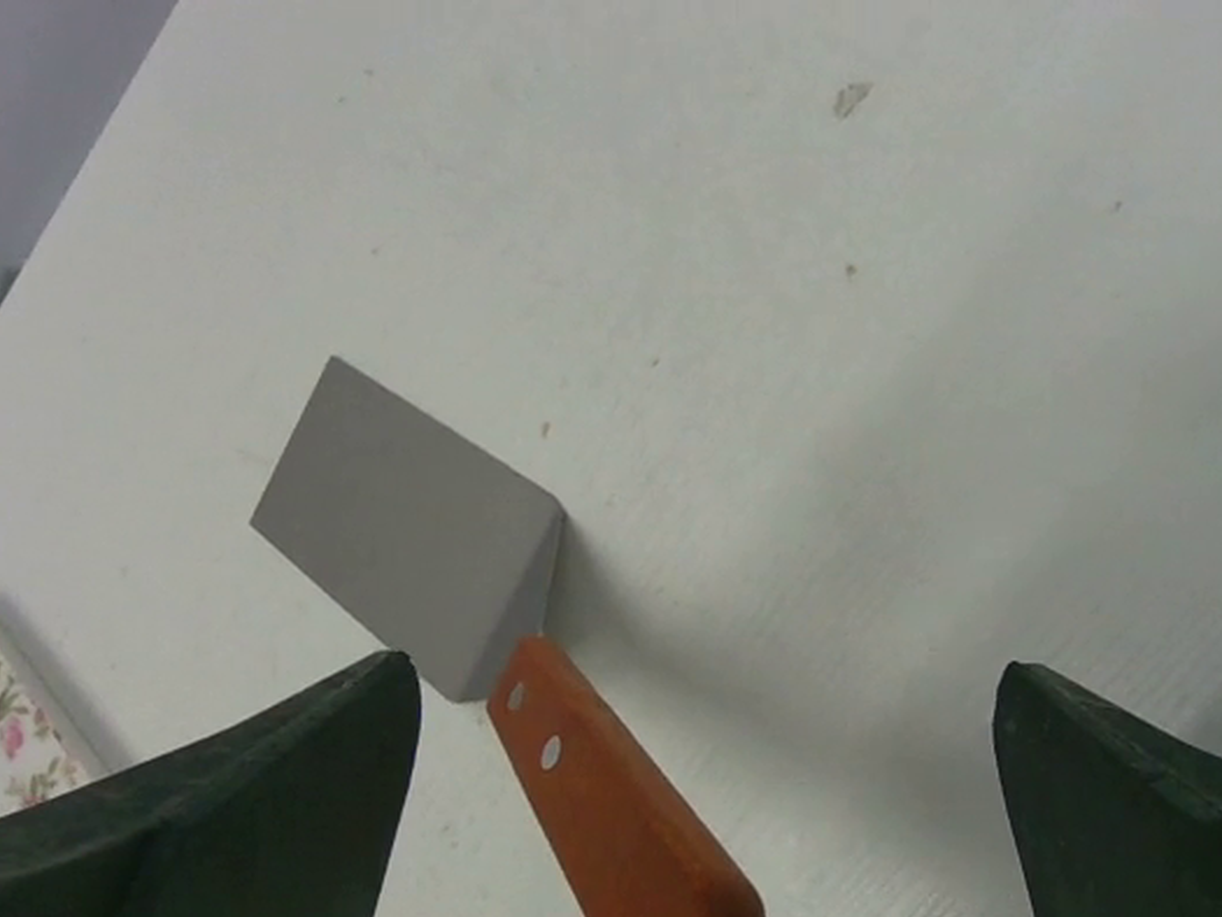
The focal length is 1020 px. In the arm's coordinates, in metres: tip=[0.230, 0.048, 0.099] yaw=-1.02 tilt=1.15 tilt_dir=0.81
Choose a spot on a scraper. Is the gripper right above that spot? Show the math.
Scraper: at (401, 513)
Going straight down, the gripper lands at: (927, 715)
Error right in the image ≈ -0.181 m
Error up in the image ≈ 0.072 m
Image right, in the arm's axes = (cos(yaw), sin(yaw)) = (cos(-1.02), sin(-1.02)) = (0.523, -0.852)
Image up, in the arm's axes = (-sin(yaw), cos(yaw)) = (0.852, 0.523)
Move = error right * image right + error up * image up = -0.181 * (0.523, -0.852) + 0.072 * (0.852, 0.523) = (-0.033, 0.192) m
New position = tip + move = (0.230, 0.048) + (-0.033, 0.192) = (0.197, 0.240) m
Distance to move = sqrt((-0.033)^2 + 0.192^2) = 0.195 m
Lined up (within 0.02 m)? 0.195 >= 0.02, so no
